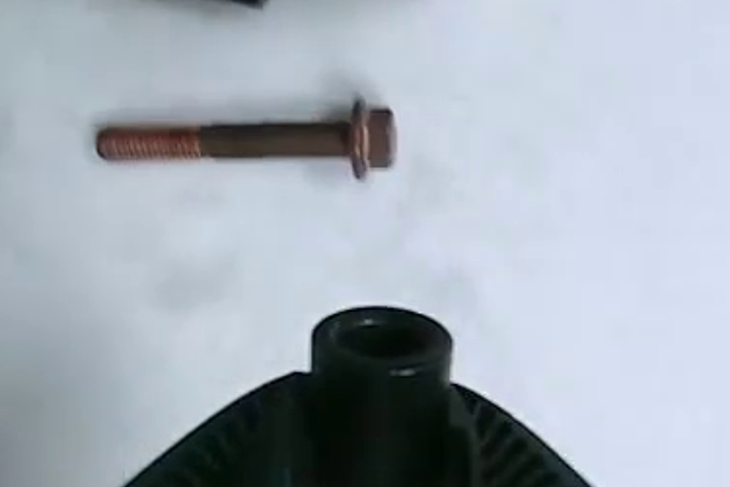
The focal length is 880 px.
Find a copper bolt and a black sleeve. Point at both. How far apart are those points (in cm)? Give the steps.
Copper bolt: pixel (242, 141), depth: about 21.6 cm
Black sleeve: pixel (376, 470), depth: about 12.6 cm
Difference across the image: about 7.1 cm
Depth difference = 21.6 - 12.6 = 9.0 cm
Total distance = sqrt(difference across the image^2 + depth difference^2) = sqrt(7.1^2 + 9.0^2) = 11.5 cm
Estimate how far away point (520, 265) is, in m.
0.23
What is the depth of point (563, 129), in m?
0.23
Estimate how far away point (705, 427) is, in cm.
24.3
